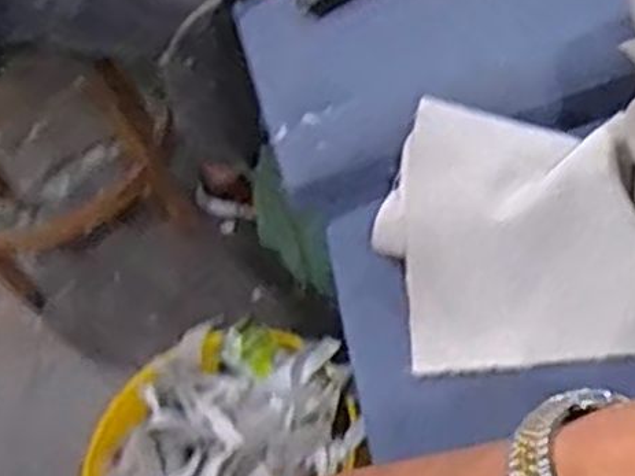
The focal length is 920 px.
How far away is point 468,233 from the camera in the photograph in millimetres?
764

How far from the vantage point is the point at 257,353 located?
1.243 m

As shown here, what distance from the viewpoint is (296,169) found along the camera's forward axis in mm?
895

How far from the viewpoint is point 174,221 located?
1946mm

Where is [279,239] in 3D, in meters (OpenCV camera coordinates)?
(-0.047, 0.000, 1.282)

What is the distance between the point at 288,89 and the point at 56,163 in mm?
1254

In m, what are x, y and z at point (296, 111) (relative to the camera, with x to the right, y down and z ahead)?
(-0.018, -0.122, 0.905)

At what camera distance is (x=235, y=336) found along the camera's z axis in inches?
49.51

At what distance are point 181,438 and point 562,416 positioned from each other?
99.2 centimetres

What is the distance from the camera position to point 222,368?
1299 millimetres

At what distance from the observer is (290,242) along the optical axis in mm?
1258

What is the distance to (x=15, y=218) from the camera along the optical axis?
2216 millimetres

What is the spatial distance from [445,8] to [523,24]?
0.083 metres

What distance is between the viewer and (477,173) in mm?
761

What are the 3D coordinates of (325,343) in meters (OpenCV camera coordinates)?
(0.015, 0.134, 1.227)

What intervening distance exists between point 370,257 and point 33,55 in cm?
78.8

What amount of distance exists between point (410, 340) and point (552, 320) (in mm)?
118

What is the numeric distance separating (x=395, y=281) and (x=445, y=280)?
58mm

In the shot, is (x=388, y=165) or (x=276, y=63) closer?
(x=388, y=165)
